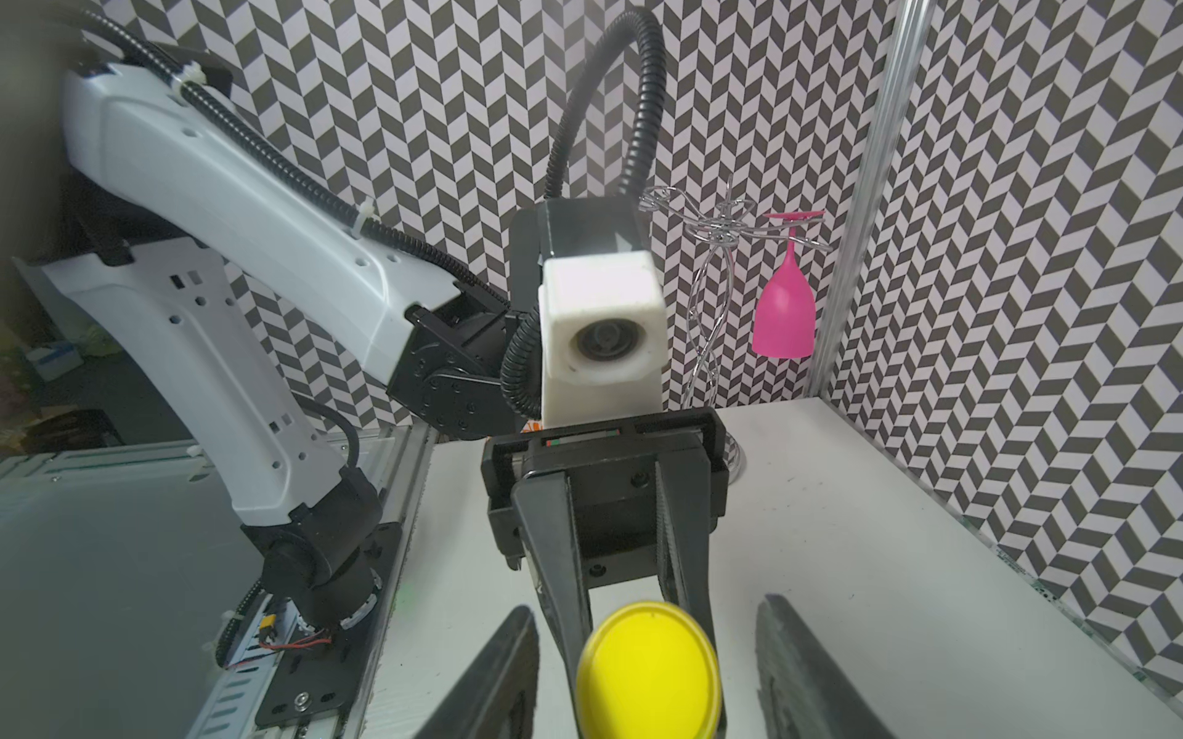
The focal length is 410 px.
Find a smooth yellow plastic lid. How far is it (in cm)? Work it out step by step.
Pixel: (647, 678)
Opposite edges: (578, 670), (718, 670)
Apparent span = 718 - 578 = 140 px
Real span ≈ 3.2 cm
Depth = focal length × real span / apparent span = 410 × 3.2 / 140 = 9.4 cm
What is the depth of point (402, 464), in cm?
60.5
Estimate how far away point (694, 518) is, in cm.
14.4
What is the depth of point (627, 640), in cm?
9.6
